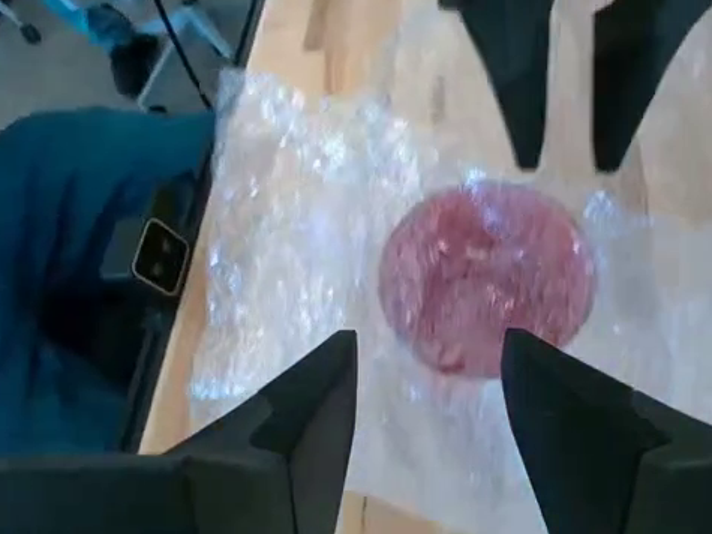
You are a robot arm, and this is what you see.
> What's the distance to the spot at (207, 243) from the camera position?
37.0 centimeters
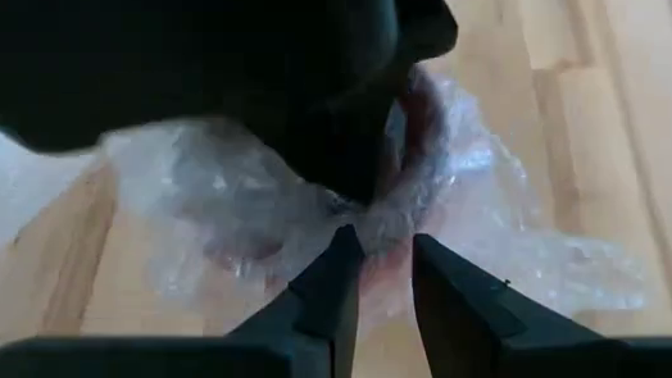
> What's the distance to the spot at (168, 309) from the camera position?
22.0 centimeters
